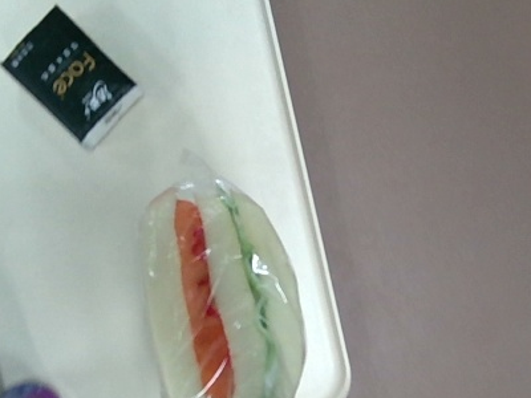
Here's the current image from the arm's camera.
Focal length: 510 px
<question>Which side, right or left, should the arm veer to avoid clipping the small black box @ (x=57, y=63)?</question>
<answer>right</answer>
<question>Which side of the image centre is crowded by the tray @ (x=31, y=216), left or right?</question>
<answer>left</answer>
